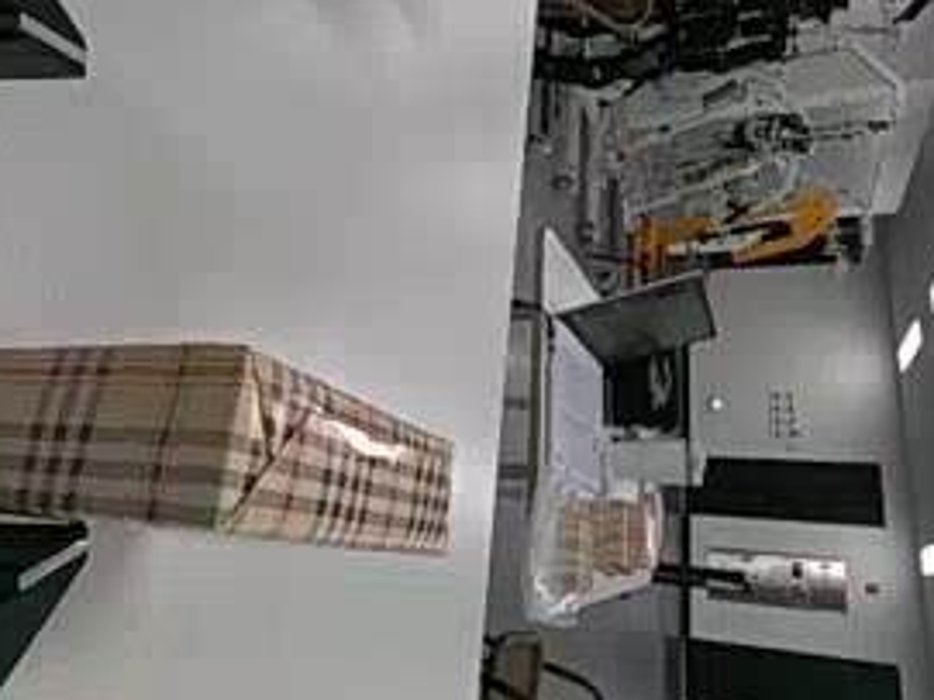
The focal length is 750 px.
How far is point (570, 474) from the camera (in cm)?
119.0
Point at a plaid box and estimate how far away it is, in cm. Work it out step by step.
Position in the image: (63, 432)
Endpoints: (139, 520), (157, 345)
Size in the image = sqrt((157 - 139)^2 + (520 - 345)^2) = 176 px
Real size ≈ 3.1 cm
Depth = focal length * real size / size in the image = 750 * 3.1 / 176 = 13.2 cm
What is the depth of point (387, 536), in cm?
17.3
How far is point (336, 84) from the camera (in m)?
0.36
